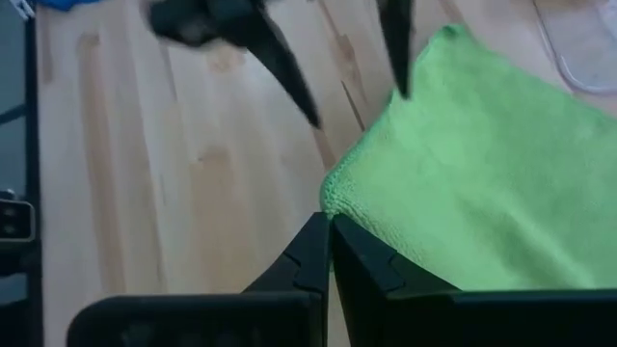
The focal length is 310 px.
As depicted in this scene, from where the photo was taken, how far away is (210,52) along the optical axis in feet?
1.19

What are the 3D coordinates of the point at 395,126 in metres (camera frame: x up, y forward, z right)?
(0.040, 0.269, 0.076)

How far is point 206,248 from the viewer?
0.990 ft

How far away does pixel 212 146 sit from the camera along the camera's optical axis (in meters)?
0.33

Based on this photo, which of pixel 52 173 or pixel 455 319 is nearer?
pixel 455 319

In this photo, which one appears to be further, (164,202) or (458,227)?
(164,202)

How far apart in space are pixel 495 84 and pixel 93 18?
1.630 ft

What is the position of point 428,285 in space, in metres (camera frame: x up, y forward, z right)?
(-0.022, 0.061, 0.024)

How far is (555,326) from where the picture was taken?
36 millimetres

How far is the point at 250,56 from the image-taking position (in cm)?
34.8

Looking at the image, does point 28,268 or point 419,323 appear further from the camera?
point 28,268

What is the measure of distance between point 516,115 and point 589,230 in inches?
4.09

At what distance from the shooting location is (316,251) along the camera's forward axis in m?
0.08

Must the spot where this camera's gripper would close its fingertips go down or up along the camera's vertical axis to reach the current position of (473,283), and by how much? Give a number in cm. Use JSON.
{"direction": "down", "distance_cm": 6.3}

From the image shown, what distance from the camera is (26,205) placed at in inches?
13.35

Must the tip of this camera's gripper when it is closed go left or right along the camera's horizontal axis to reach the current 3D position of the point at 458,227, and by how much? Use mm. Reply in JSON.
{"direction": "right", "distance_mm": 108}

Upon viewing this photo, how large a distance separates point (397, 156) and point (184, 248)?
0.22 metres

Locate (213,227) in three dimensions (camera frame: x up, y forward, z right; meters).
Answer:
(-0.054, 0.306, -0.092)

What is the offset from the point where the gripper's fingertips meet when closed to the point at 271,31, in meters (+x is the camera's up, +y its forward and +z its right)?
(0.093, 0.055, -0.030)

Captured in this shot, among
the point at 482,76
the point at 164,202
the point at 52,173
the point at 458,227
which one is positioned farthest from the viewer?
the point at 52,173

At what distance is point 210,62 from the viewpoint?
358 mm

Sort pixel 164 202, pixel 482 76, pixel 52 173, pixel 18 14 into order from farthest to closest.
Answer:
1. pixel 18 14
2. pixel 52 173
3. pixel 164 202
4. pixel 482 76

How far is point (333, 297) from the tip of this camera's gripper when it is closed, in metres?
0.18

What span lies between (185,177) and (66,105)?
0.684 feet

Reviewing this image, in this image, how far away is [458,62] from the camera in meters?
0.29

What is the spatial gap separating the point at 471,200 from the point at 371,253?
0.21m

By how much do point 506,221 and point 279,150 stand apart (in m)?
0.20
